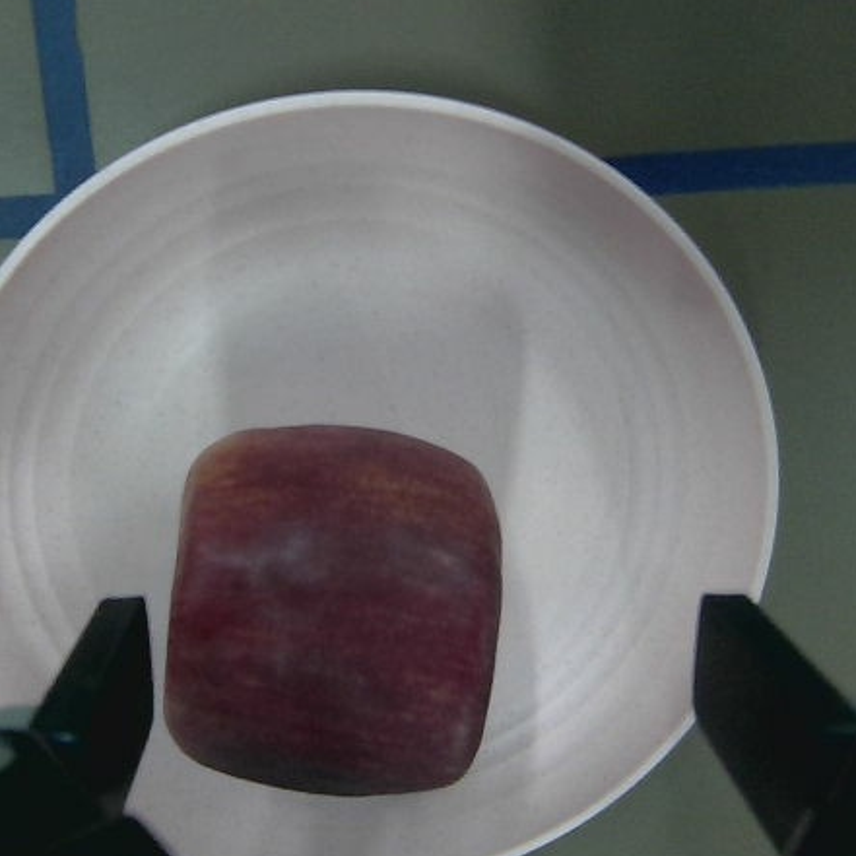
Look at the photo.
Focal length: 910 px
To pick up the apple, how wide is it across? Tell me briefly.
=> Approximately 6 cm.
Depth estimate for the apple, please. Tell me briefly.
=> Roughly 16 cm.
